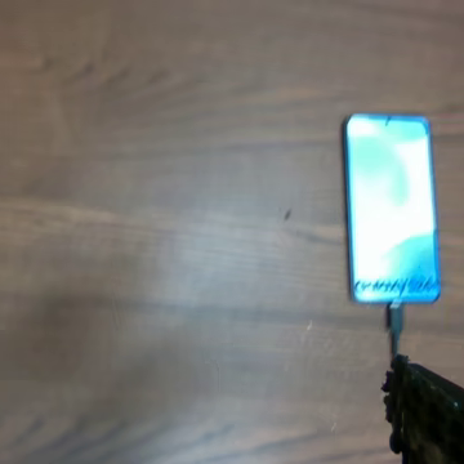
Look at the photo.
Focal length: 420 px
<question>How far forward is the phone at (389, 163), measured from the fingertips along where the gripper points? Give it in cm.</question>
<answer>That'd be 27.5cm.</answer>
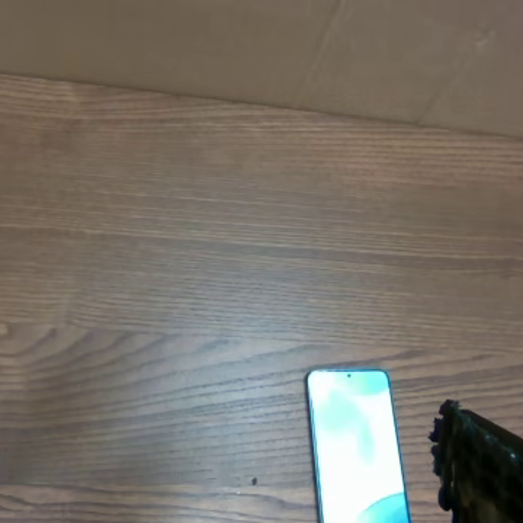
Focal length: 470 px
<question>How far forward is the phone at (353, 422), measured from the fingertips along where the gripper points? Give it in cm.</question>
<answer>That'd be 23.1cm.</answer>
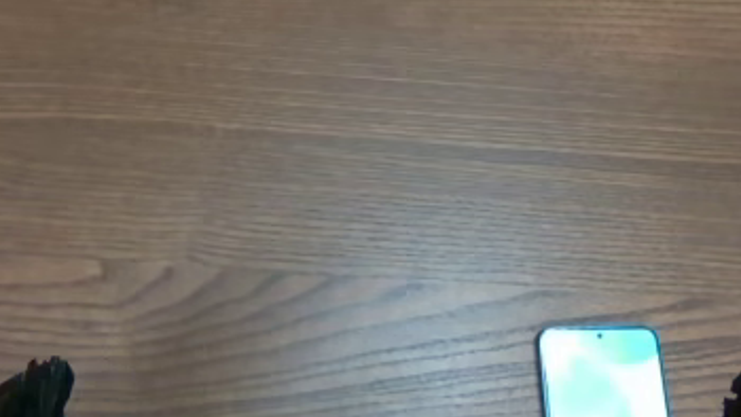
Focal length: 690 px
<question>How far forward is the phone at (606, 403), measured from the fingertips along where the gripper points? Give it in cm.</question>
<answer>That'd be 23.1cm.</answer>
